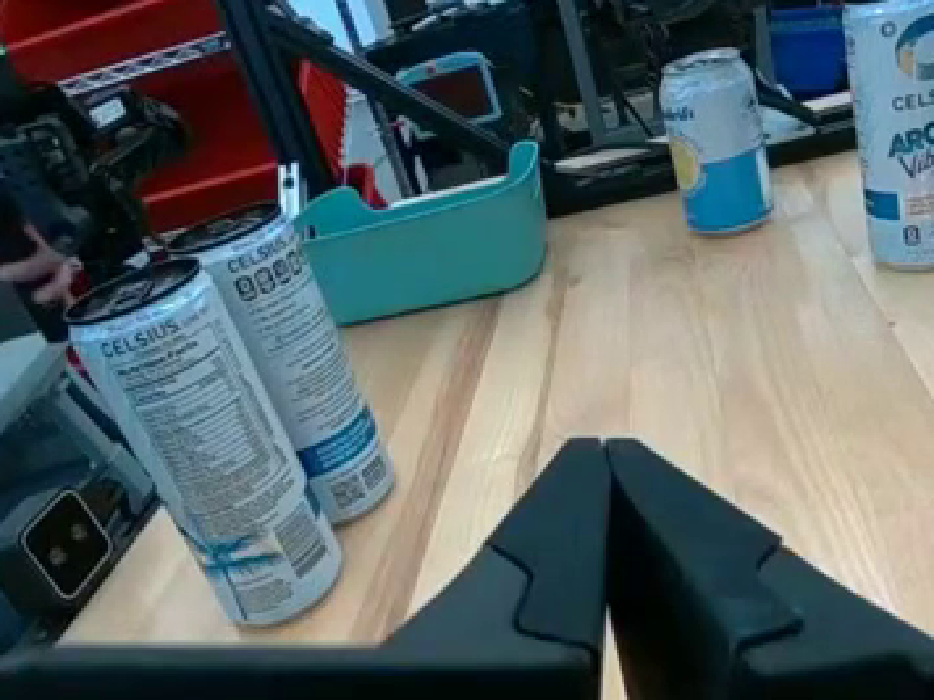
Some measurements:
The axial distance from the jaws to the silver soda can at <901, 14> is 36 cm.
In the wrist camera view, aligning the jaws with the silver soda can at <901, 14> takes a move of 18 cm to the right and 5 cm up.
